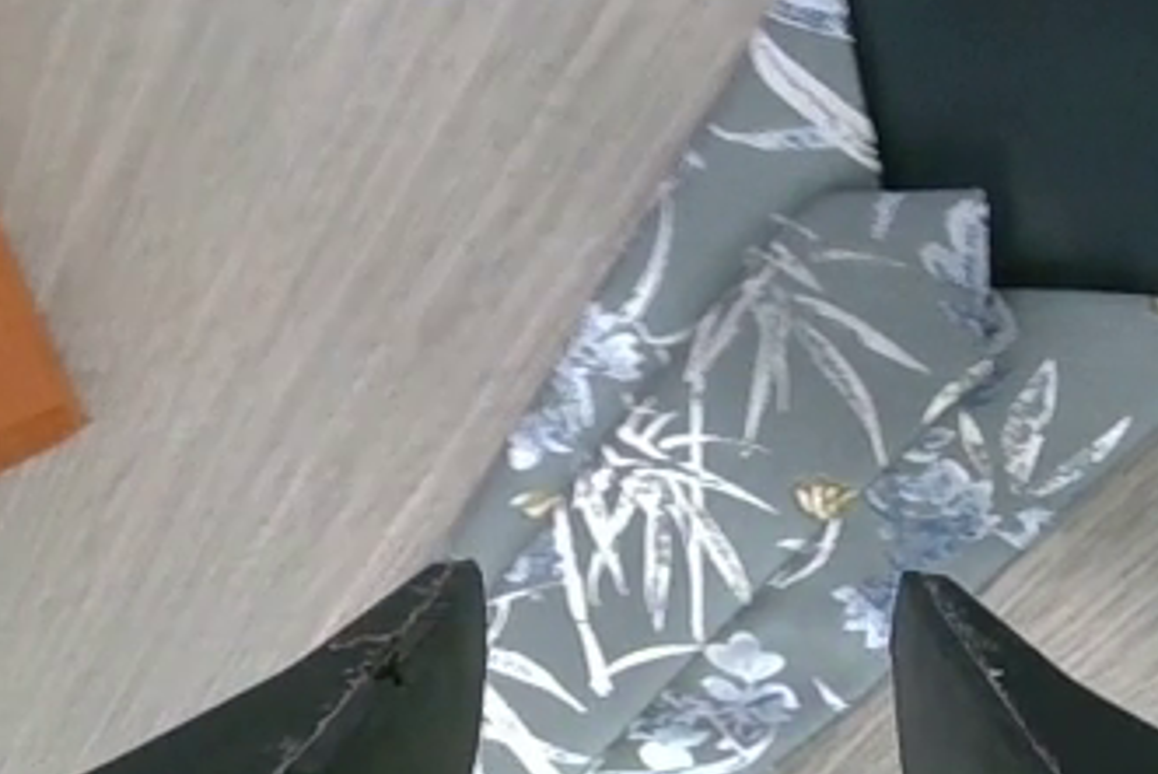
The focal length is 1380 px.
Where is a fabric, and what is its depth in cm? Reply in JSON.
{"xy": [799, 408], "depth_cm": 20.3}
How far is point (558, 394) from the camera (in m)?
0.222
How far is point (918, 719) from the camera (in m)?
0.131
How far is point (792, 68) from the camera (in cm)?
18.5
